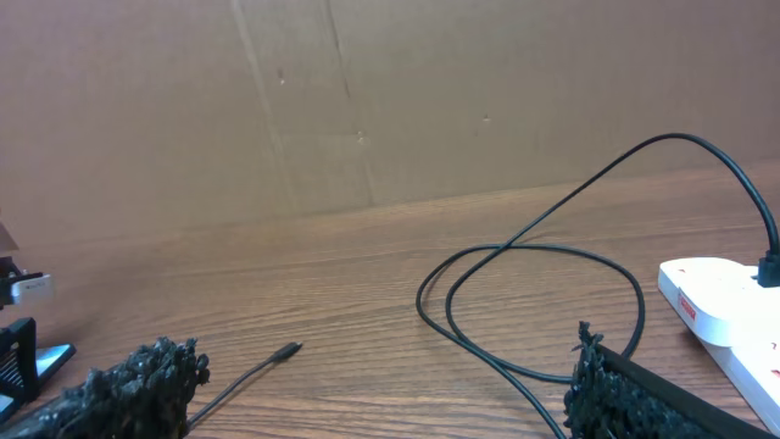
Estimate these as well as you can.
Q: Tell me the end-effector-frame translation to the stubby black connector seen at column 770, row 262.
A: right: 0.260 meters, then down: 0.067 meters, then forward: 0.160 meters
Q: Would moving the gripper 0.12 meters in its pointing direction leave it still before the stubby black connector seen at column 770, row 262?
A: yes
